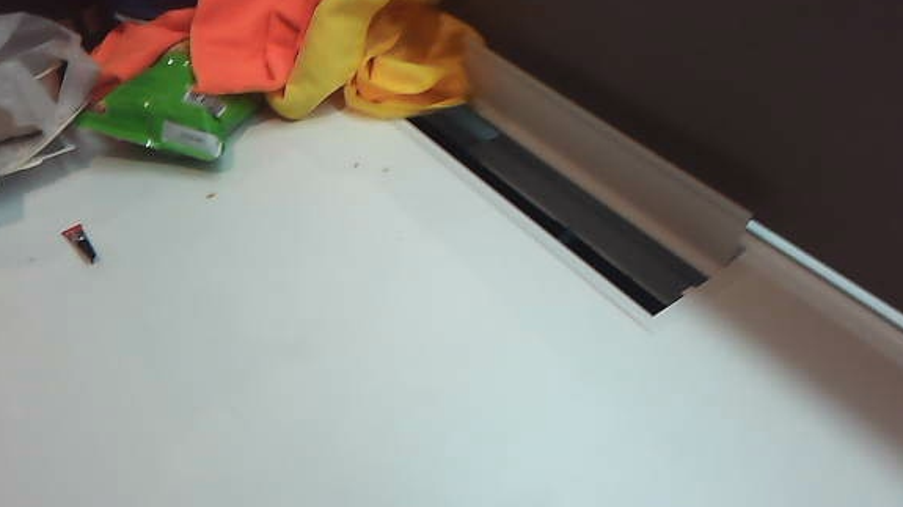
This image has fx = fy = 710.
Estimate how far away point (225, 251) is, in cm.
61.8
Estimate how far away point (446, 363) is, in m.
0.53
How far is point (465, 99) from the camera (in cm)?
77.5
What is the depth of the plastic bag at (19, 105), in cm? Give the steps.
True size ≈ 13.9 cm
Edges: (19, 13), (19, 168)
Apparent size = 168 - 13 = 155 px
Distance from the camera = focal length · true size / apparent size = 710 · 13.9 / 155 = 63.7 cm
